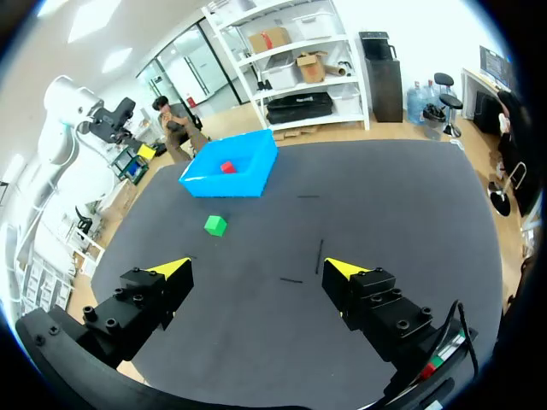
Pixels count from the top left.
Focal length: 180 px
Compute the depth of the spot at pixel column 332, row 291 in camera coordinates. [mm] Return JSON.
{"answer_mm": 94}

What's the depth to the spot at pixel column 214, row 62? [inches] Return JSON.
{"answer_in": 111.1}

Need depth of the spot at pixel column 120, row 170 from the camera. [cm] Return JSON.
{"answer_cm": 325.3}

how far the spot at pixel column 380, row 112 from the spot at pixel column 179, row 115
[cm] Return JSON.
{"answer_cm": 236.4}

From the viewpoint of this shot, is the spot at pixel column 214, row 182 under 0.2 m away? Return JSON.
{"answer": false}

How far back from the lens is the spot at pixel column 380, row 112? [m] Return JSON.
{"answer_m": 1.406}

